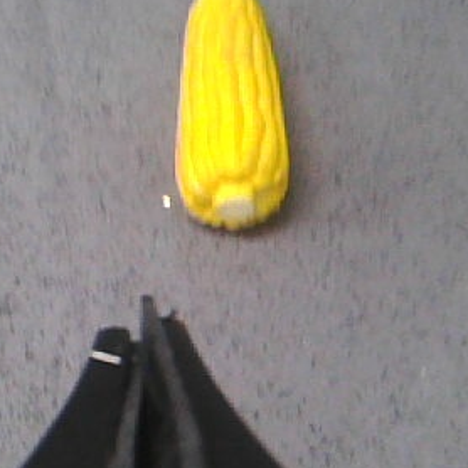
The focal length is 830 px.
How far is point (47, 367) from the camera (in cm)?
33.2
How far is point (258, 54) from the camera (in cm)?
40.0
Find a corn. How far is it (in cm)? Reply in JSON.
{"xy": [229, 122], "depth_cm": 36.3}
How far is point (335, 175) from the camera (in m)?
0.399
